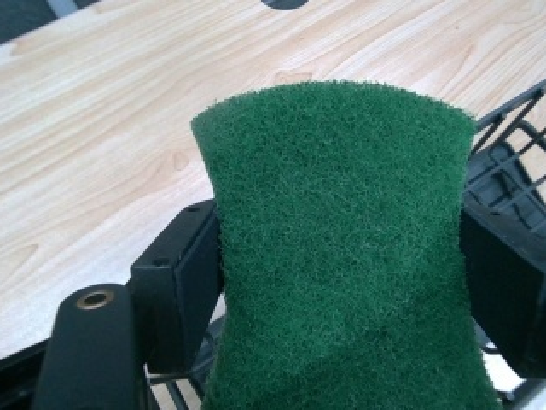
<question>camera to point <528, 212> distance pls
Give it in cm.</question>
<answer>21.9cm</answer>
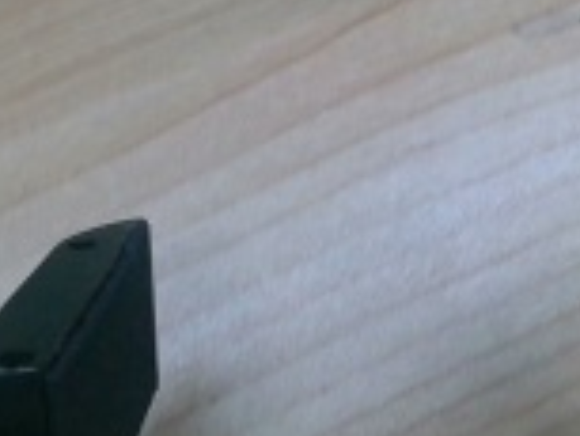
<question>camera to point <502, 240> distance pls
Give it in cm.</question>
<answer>12.6cm</answer>
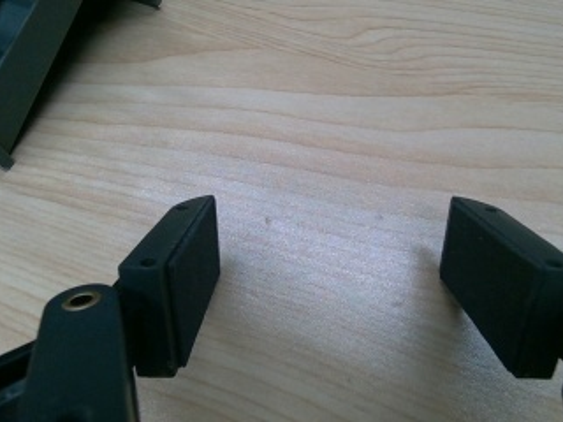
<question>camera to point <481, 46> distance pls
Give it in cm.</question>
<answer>14.7cm</answer>
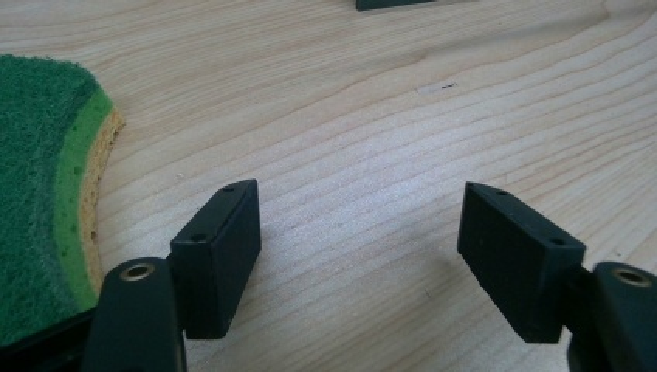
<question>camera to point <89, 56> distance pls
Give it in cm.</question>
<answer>14.2cm</answer>
